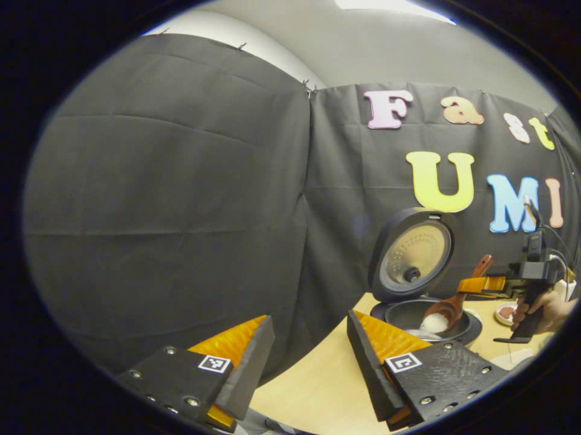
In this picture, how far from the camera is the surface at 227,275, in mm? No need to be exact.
670
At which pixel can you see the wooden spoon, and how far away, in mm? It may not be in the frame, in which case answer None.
455,302, 222 mm
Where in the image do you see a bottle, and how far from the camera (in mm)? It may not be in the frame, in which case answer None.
None
